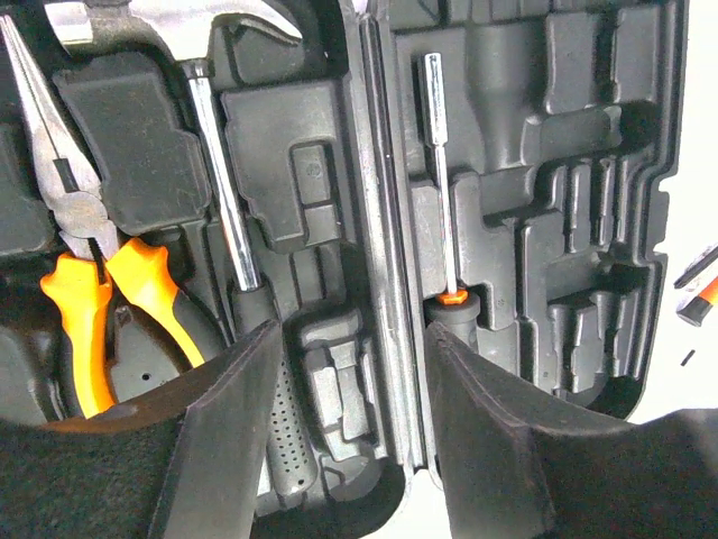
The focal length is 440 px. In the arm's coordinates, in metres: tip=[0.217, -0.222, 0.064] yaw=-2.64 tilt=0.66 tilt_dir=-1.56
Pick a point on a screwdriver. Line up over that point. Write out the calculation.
Screwdriver: at (454, 308)
Spot straight below the gripper: (316, 288)
Error right in the picture: about 0.058 m
Error up in the picture: about -0.010 m
Picture right, in the arm's axes = (cos(yaw), sin(yaw)) = (cos(-2.64), sin(-2.64)) = (-0.877, -0.481)
Picture up, in the arm's axes = (-sin(yaw), cos(yaw)) = (0.481, -0.877)
Move = error right * picture right + error up * picture up = 0.058 * (-0.877, -0.481) + (-0.010) * (0.481, -0.877) = (-0.056, -0.019) m
New position = tip + move = (0.217, -0.222) + (-0.056, -0.019) = (0.161, -0.241) m
Distance to move = sqrt((-0.056)^2 + (-0.019)^2) = 0.059 m
Lined up to begin with (within 0.02 m)? 0.059 >= 0.02, so no
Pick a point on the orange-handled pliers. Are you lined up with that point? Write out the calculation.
Orange-handled pliers: at (79, 286)
Spot straight below the gripper: (316, 288)
Error right in the picture: about -0.085 m
Error up in the picture: about 0.015 m
Picture right, in the arm's axes = (cos(yaw), sin(yaw)) = (cos(-2.64), sin(-2.64)) = (-0.877, -0.481)
Picture up, in the arm's axes = (-sin(yaw), cos(yaw)) = (0.481, -0.877)
Move = error right * picture right + error up * picture up = -0.085 * (-0.877, -0.481) + 0.015 * (0.481, -0.877) = (0.082, 0.028) m
New position = tip + move = (0.217, -0.222) + (0.082, 0.028) = (0.299, -0.194) m
Distance to move = sqrt(0.082^2 + 0.028^2) = 0.087 m
Lined up (within 0.02 m)? 0.087 >= 0.02, so no
